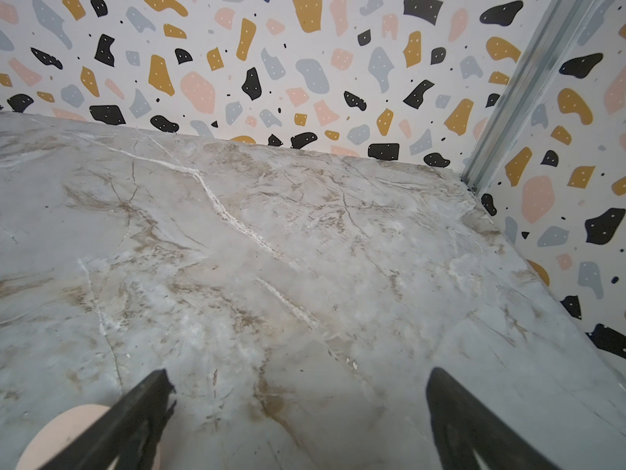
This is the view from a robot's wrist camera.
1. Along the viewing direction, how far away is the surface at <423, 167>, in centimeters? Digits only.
47.0
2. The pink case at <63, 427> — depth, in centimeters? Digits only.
12.3
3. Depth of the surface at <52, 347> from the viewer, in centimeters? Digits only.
17.0
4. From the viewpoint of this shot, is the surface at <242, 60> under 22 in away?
Yes.
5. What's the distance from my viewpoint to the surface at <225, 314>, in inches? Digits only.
8.2
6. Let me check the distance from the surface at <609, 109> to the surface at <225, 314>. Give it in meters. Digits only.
0.467
